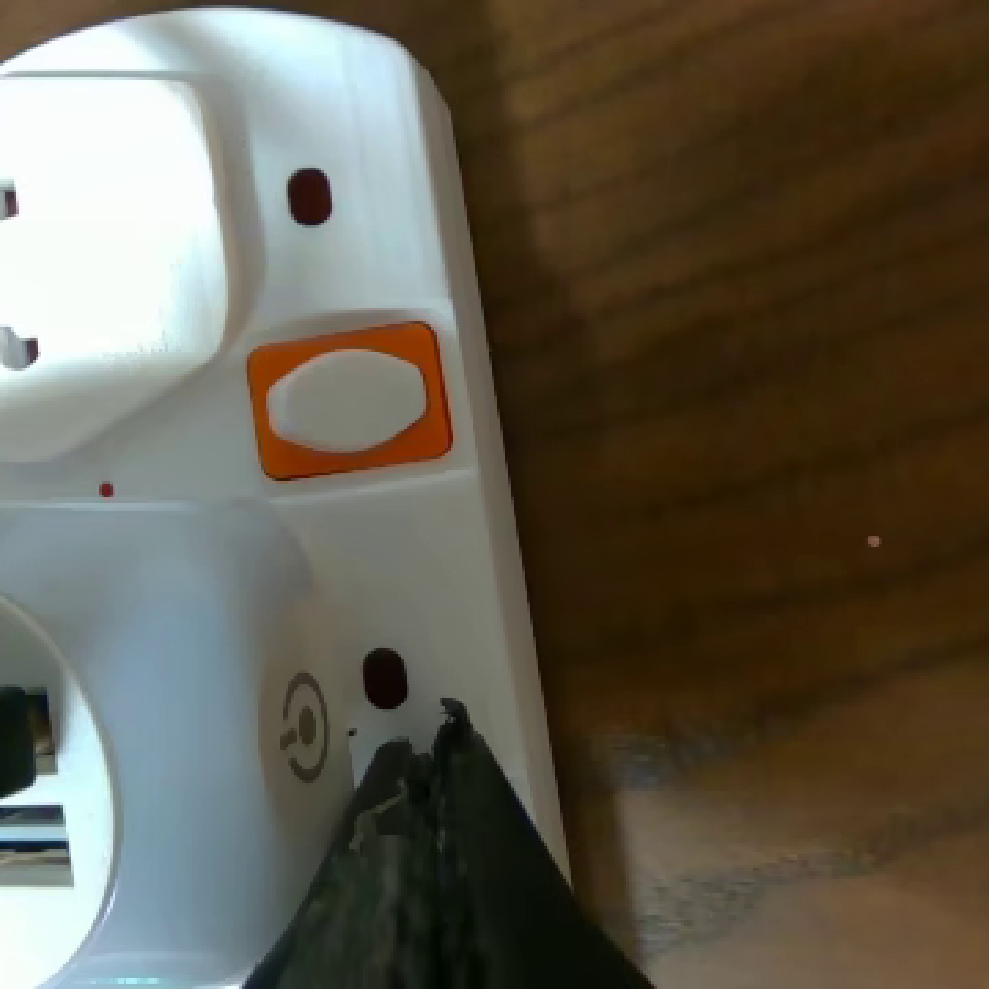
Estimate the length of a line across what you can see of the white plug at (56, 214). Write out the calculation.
Physical size ≈ 4.3 cm
Edge pixels: (37, 79), (88, 438)
Size in pixels = √((88 - 37)² + (438 - 79)²) = 363 px
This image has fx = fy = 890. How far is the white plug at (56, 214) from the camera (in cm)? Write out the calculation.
Depth = focal length × physical size / size in pixels = 890 × 4.3 / 363 = 10.5 cm
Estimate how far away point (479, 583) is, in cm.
10.1
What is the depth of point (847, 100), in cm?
10.4
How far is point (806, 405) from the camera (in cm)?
10.7
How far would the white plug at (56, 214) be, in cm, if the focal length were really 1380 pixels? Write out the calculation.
Depth = focal length × physical size / size in pixels = 1380 × 4.3 / 363 = 16.3 cm
